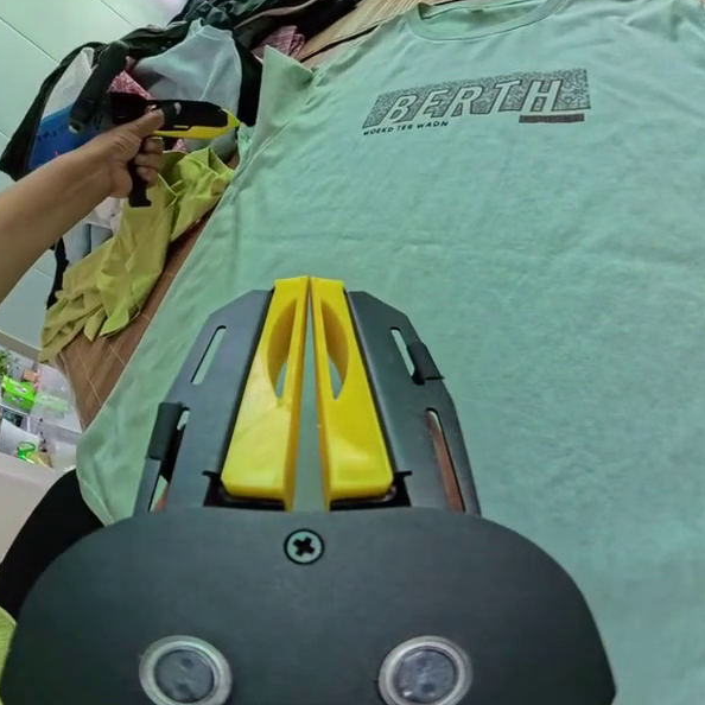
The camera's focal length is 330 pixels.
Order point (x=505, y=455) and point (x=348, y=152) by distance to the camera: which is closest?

Point (x=505, y=455).

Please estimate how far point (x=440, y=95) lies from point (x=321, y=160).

Approximately 19.3 cm.

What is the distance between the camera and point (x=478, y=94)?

Approximately 31.3 cm.

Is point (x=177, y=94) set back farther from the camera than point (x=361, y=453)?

Yes.

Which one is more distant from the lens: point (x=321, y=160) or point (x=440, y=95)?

Point (x=321, y=160).

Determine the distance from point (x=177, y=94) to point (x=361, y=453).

Approximately 96.6 cm.

